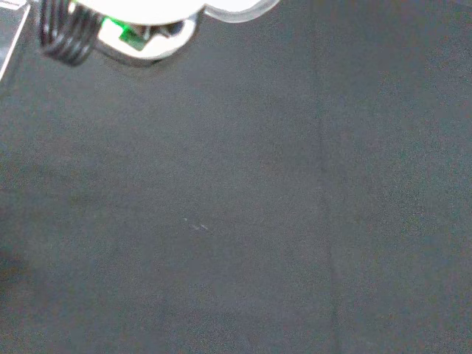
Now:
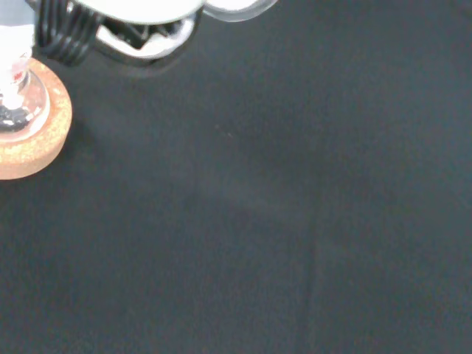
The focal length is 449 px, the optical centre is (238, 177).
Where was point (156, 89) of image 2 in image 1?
[106, 197]
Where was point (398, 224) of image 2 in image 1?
[450, 289]
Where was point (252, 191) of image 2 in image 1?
[242, 292]
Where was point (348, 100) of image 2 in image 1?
[349, 150]
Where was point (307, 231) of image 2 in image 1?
[325, 329]
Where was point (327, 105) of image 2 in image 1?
[324, 162]
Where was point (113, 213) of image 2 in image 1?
out of view
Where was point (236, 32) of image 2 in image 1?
[198, 109]
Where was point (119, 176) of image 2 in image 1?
[66, 315]
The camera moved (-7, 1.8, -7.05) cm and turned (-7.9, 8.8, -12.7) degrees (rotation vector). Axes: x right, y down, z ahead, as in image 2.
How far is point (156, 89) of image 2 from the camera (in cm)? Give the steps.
Match in image 1: (106, 197)
Lens distortion: small
Corrected for the turn = (106, 197) rotated by (7.9, -8.8, 12.7) degrees = (32, 95)
Disparity in x = 32 - 156 = -124 px
Pixels from centre = 32 - 238 = -206 px
Depth = (focal length * move right - pixels from centre * move ahead) / disparity = (449 * (-7) - (-206) * (-7.05)) / (-124) = (-3143 - 1452.3) / (-124) = -4595.3 / (-124) = 37.1 cm
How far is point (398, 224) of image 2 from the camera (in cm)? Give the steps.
Match in image 1: (450, 289)
Lens distortion: small
Corrected for the turn = (450, 289) rotated by (7.9, -8.8, 12.7) degrees = (346, 254)
Disparity in x = 346 - 398 = -52 px
Pixels from centre = 346 - 238 = 108 px
Depth = (focal length * move right - pixels from centre * move ahead) / disparity = (449 * (-7) - 108 * (-7.05)) / (-52) = (-3143 - (-761.4)) / (-52) = -2381.6 / (-52) = 45.8 cm
